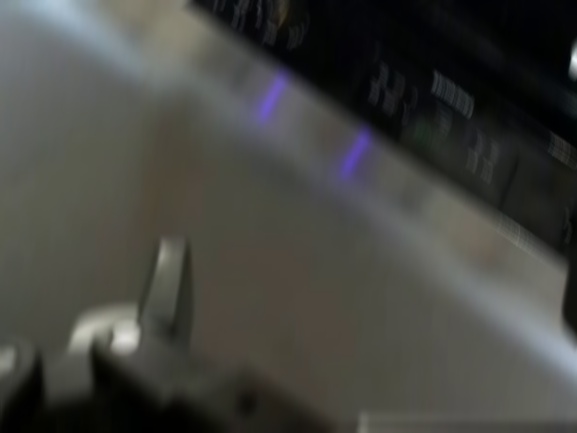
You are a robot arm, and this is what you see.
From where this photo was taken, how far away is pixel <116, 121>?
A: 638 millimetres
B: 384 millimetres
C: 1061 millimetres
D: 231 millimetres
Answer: D: 231 millimetres
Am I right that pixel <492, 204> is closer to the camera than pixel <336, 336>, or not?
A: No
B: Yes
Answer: A: No
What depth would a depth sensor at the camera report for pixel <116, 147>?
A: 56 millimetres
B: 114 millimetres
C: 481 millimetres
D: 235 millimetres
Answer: D: 235 millimetres
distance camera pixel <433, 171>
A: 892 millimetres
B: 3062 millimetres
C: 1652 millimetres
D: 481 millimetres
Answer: A: 892 millimetres
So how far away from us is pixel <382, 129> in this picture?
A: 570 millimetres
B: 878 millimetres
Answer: B: 878 millimetres
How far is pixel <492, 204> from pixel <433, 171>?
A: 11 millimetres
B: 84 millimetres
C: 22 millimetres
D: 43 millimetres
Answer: B: 84 millimetres
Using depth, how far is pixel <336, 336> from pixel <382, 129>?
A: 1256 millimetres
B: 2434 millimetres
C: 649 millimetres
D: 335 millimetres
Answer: C: 649 millimetres
